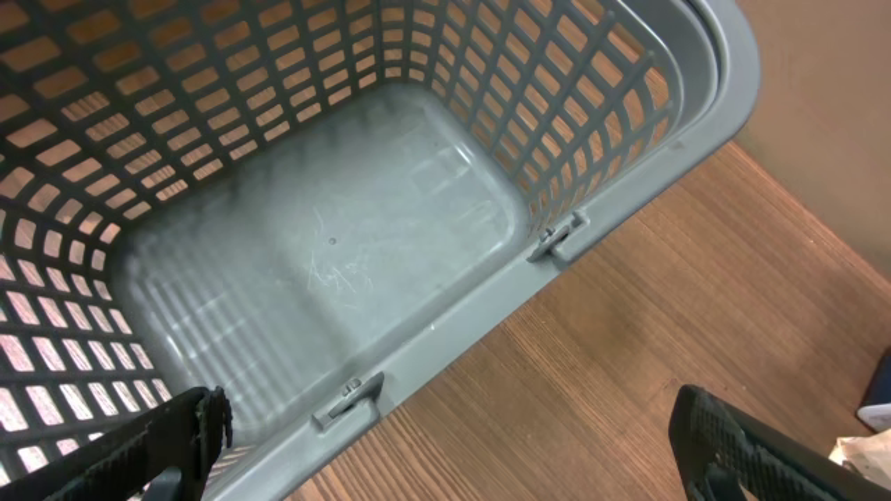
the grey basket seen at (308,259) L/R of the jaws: Left.
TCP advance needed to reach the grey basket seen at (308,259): 307 millimeters.
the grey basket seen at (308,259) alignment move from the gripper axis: Left: 129 millimeters, down: 122 millimeters.
